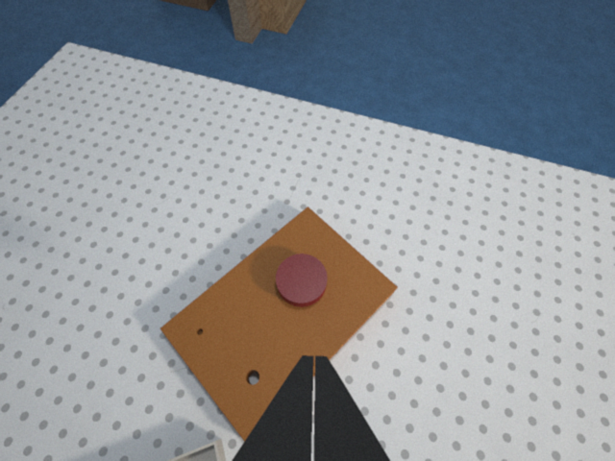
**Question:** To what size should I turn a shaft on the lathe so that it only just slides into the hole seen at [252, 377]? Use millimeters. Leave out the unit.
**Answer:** 11

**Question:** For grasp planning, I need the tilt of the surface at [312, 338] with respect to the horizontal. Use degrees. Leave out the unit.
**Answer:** 0

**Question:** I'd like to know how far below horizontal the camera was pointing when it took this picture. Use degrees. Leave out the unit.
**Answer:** 63

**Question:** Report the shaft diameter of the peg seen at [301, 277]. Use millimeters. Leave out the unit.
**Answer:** 44

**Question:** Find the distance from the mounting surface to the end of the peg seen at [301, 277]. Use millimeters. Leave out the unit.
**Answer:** 14

